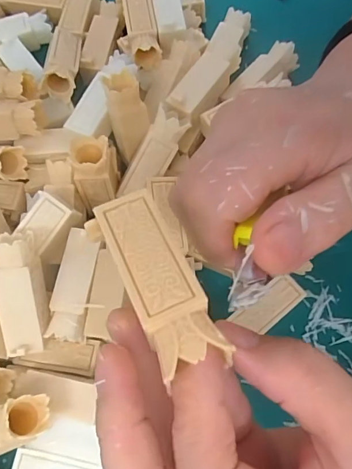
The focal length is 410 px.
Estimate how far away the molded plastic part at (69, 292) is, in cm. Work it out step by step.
Endpoints: (82, 229), (63, 340)
True size ≈ 6.4 cm
Size in pixels = sqrt((82 - 63)^2 + (340 - 229)^2) = 113 px
Distance = focal length * true size / size in pixels = 410 * 6.4 / 113 = 23.2 cm
